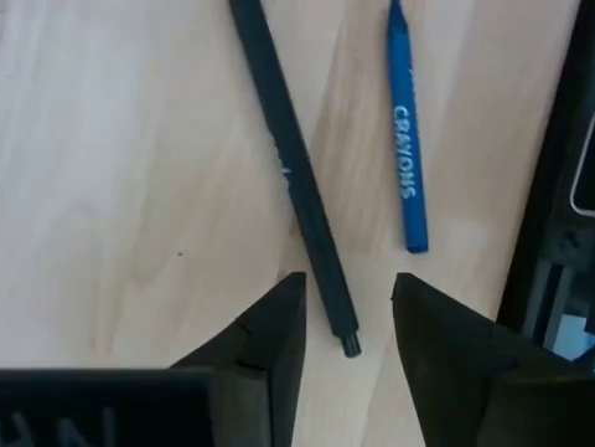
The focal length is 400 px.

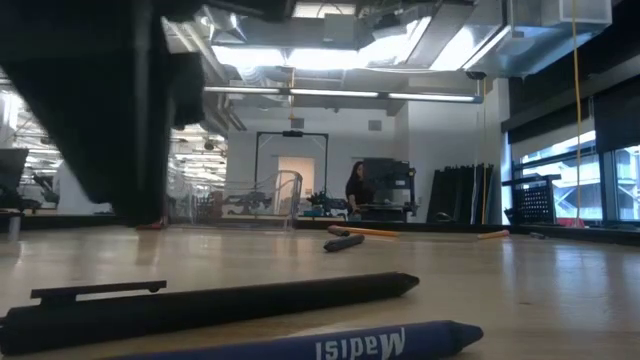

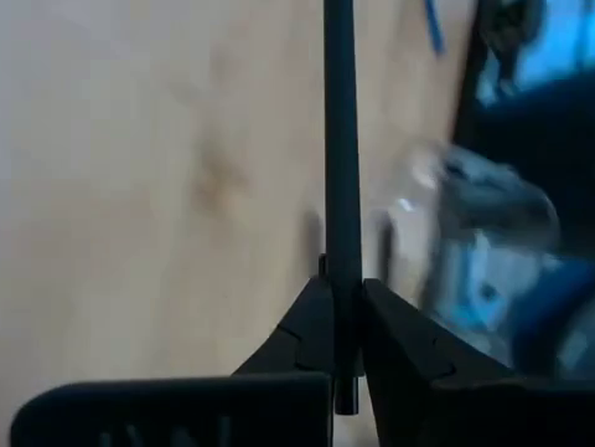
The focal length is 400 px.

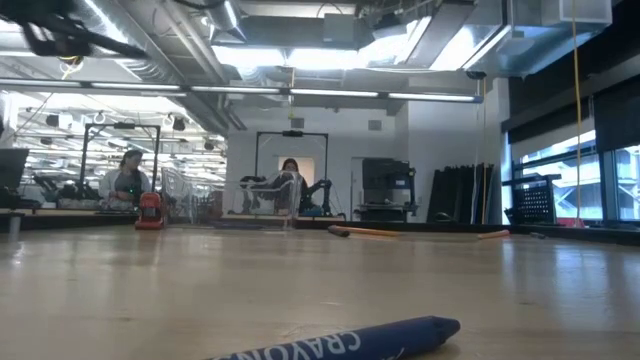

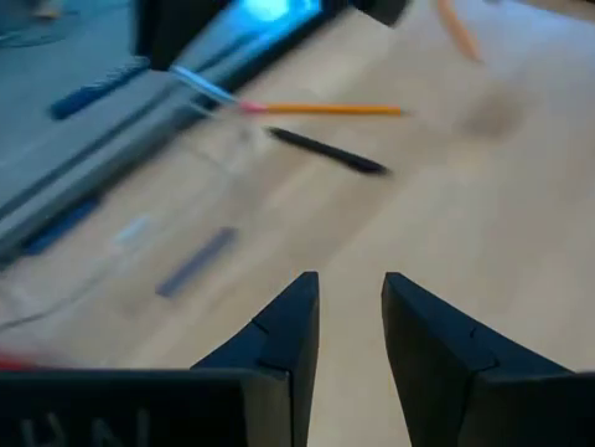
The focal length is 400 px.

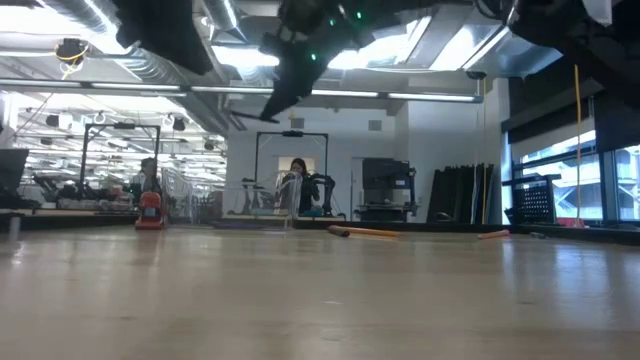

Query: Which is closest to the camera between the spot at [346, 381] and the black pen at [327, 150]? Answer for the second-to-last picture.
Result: the spot at [346, 381]
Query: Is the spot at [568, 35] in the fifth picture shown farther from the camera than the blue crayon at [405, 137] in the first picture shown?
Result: yes
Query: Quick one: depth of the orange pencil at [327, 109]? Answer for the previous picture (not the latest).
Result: 459 millimetres
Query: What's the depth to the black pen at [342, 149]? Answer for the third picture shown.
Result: 105 millimetres
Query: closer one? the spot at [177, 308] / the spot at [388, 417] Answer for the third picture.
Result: the spot at [388, 417]
